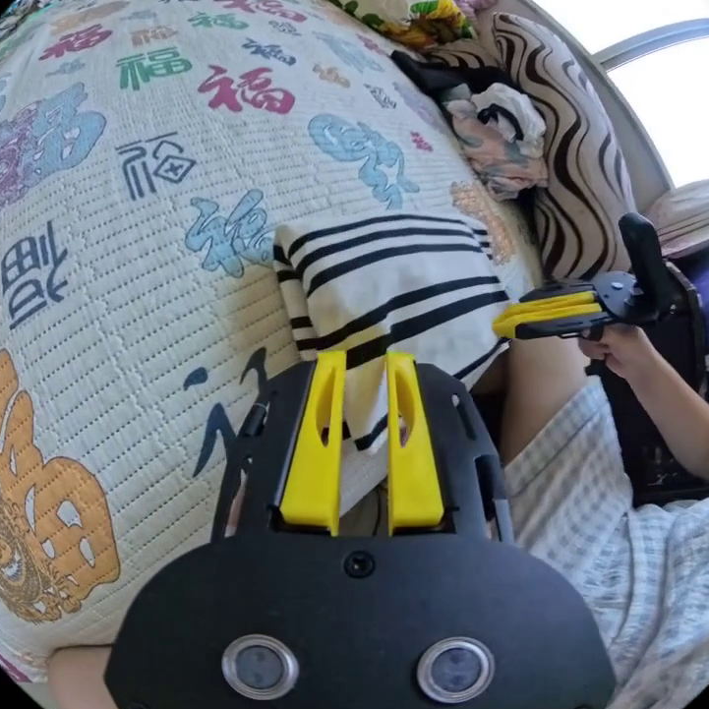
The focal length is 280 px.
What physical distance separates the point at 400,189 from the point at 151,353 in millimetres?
339

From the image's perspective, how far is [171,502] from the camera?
14.8 cm

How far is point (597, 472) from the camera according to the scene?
0.261 m

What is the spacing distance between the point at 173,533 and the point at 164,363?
11.8 centimetres

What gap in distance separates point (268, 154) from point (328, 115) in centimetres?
13.6

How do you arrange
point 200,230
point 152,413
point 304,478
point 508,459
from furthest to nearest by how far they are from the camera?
point 508,459 → point 200,230 → point 152,413 → point 304,478

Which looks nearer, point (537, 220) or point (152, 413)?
point (152, 413)

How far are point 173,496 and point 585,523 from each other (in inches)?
16.45

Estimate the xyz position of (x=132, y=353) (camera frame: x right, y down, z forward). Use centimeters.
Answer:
(-15.1, 0.0, 15.2)

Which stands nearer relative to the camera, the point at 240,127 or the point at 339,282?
the point at 339,282

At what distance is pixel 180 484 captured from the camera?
0.506ft

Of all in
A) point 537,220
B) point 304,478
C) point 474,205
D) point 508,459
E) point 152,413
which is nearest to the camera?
point 304,478

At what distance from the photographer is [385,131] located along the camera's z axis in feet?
1.132

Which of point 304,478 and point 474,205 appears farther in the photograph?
point 474,205

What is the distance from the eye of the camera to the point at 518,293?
17.71 inches

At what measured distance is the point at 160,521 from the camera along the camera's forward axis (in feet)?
0.458

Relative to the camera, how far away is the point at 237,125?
0.212m

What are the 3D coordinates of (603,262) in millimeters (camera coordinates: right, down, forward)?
(551, -203, 438)

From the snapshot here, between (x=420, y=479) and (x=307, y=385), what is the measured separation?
0.052 m

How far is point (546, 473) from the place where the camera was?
0.284 m

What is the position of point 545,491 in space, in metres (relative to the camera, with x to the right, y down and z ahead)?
(0.234, 0.171, 0.268)

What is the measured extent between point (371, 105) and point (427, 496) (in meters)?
0.524

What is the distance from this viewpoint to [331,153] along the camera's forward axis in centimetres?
27.2
